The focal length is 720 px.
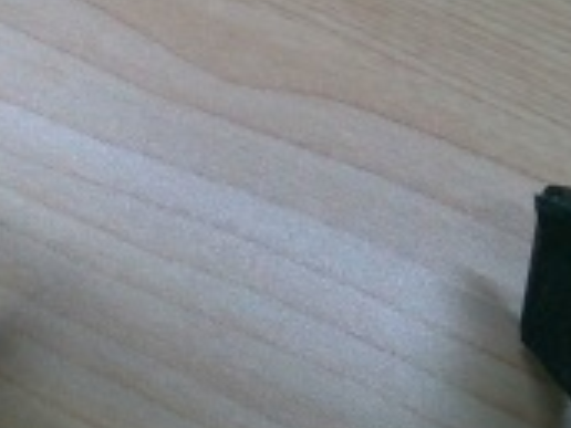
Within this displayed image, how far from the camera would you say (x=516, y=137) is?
0.126m

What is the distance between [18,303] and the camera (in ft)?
0.335

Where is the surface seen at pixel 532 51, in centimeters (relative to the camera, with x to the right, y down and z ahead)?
(4.4, -2.9, 13.5)

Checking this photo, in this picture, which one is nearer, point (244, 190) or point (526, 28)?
point (244, 190)

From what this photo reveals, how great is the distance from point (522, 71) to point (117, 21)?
7.3 centimetres

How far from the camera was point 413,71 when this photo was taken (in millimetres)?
130

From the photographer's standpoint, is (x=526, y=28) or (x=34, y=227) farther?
(x=526, y=28)

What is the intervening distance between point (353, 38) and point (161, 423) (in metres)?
0.075

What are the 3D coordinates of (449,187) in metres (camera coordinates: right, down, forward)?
(0.026, -0.004, 0.120)

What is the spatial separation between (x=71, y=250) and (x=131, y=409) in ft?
0.084

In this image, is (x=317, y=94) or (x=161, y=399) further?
(x=317, y=94)

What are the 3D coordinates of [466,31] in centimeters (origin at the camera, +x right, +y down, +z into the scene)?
(3.2, -3.3, 13.5)

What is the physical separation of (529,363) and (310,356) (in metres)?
0.031

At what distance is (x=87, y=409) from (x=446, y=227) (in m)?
0.060

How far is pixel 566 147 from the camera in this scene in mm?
126

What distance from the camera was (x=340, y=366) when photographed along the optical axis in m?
0.105

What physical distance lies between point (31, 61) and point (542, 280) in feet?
0.288

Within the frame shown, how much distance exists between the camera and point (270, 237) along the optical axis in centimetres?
11.2

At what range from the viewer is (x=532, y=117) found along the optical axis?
0.128 m

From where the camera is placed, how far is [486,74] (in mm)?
131

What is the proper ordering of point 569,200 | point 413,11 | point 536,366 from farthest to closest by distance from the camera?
point 413,11
point 536,366
point 569,200

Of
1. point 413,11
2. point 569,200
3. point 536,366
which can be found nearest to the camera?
point 569,200

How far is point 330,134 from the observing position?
122 millimetres
